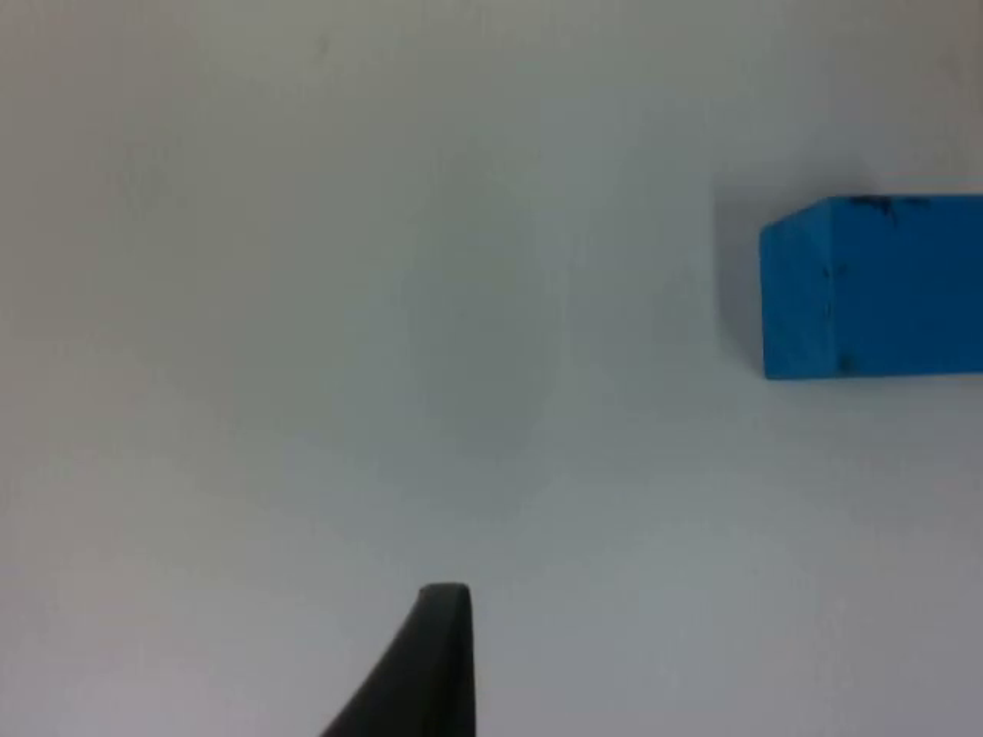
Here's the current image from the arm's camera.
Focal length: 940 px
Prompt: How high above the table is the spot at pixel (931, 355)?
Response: 2.0 inches

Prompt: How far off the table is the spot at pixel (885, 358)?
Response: 2.0 inches

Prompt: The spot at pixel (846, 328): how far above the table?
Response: 2.0 inches

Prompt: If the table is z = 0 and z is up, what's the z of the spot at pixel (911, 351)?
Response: 2.0 inches

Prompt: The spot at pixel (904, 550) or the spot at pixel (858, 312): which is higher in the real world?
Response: The spot at pixel (858, 312)

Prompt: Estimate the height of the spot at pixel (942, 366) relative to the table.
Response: 2.1 inches

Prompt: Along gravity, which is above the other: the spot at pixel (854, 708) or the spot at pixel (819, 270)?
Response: The spot at pixel (819, 270)

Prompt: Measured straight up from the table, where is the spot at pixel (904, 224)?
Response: 2.0 inches

